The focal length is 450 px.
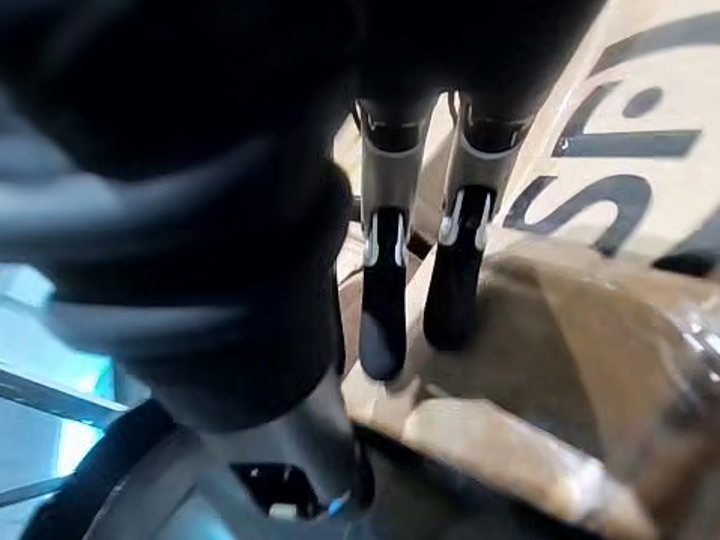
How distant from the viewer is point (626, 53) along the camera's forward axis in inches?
6.87

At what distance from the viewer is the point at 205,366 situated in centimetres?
7.0

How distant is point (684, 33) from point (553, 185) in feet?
0.215

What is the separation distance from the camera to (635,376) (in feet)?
0.343

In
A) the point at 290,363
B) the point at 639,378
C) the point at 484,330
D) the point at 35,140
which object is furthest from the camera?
the point at 484,330

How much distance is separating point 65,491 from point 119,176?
266 mm

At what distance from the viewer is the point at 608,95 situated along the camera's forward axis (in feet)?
0.560

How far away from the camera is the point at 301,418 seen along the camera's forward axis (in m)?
0.087

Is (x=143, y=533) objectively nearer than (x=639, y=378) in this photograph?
No

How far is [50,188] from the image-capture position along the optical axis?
5.2 cm

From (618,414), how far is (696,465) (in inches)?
0.67

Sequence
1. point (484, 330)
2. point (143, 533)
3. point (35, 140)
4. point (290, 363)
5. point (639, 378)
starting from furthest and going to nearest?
point (143, 533) → point (484, 330) → point (639, 378) → point (290, 363) → point (35, 140)

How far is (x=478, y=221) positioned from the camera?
0.420ft

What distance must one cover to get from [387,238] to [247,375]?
0.239 ft

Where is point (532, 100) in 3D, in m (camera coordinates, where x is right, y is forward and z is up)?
(0.033, 0.092, 0.032)

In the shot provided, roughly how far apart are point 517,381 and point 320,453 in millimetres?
58

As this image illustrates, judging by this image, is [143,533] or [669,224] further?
[143,533]

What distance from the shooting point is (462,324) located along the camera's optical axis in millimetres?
138

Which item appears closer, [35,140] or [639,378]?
[35,140]

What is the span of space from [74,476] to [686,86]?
12.91 inches

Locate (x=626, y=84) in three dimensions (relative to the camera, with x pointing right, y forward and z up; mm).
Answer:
(93, 169, 64)

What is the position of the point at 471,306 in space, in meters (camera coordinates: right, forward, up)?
(0.034, 0.138, -0.011)

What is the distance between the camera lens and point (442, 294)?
5.45 inches
